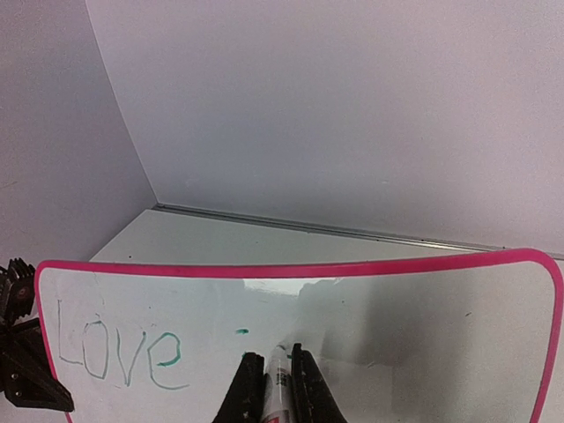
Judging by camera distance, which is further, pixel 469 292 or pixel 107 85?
pixel 107 85

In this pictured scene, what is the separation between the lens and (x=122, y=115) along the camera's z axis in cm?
68.9

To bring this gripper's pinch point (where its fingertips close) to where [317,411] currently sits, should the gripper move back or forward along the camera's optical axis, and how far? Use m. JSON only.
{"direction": "back", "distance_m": 0.035}

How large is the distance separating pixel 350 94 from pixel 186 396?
16.62 inches

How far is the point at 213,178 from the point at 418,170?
16.75 inches

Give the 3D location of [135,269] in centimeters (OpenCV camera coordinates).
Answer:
(-8.0, 3.3, 15.9)

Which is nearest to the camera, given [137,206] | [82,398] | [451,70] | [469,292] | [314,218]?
[469,292]

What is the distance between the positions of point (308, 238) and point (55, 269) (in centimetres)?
42.8

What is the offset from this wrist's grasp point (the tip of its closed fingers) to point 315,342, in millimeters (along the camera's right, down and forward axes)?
(16, 9, 37)

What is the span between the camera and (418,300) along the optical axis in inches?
4.70

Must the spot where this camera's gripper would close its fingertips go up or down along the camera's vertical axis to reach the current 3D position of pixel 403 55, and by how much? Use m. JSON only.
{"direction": "up", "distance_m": 0.263}

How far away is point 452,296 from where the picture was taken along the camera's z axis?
0.115m

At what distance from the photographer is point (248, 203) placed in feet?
2.157

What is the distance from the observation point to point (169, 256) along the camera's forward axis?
58.7 centimetres

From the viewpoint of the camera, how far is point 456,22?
0.939 feet

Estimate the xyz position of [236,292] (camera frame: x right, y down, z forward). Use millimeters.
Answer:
(-19, 39, 142)

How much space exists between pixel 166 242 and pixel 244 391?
612mm

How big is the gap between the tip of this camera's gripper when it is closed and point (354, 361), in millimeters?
50

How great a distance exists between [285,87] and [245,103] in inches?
3.39

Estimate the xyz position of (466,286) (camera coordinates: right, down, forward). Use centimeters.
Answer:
(8.4, 3.3, 11.3)

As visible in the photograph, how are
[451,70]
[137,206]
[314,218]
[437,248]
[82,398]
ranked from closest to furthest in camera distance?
[82,398], [451,70], [437,248], [314,218], [137,206]

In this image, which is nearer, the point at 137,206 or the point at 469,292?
the point at 469,292

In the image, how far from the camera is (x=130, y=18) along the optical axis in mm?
500

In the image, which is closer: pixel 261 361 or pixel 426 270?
pixel 261 361

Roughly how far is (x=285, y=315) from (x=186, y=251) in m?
0.493

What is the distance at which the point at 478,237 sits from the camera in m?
0.440

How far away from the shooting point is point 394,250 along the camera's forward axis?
0.474 m
